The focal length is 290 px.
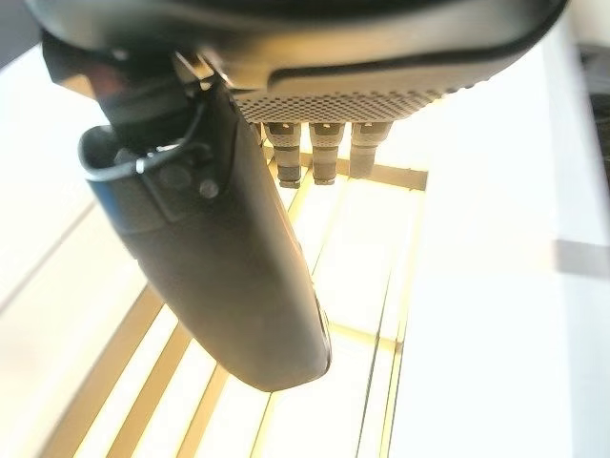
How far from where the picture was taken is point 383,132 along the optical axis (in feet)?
0.376

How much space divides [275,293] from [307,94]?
4.8 centimetres

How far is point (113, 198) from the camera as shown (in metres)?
0.056

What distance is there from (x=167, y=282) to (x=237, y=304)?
0.017 m

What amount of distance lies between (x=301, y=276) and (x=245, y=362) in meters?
0.031

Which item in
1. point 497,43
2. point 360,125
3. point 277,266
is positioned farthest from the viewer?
point 360,125

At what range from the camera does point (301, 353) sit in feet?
0.291

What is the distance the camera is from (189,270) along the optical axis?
0.065m

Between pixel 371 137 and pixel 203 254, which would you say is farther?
pixel 371 137

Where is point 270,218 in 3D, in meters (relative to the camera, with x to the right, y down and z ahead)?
(-0.008, -0.005, 0.068)

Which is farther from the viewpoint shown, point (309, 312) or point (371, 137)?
point (371, 137)

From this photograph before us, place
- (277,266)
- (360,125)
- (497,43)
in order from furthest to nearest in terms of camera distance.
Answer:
(360,125), (277,266), (497,43)

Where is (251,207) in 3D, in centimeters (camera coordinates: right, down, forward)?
(-1.2, -0.7, 6.3)

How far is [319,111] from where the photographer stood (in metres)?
0.078

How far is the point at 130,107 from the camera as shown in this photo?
5.1 centimetres

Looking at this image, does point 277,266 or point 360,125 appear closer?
point 277,266

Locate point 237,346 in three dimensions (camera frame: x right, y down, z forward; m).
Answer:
(-0.018, 0.030, 0.080)

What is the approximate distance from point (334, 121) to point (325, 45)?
0.038m

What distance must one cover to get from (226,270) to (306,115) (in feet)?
0.160

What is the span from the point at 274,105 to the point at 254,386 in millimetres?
87

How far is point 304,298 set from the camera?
81 mm

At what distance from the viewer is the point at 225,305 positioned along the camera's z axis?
2.80 inches

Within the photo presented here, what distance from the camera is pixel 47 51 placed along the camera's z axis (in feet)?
0.144
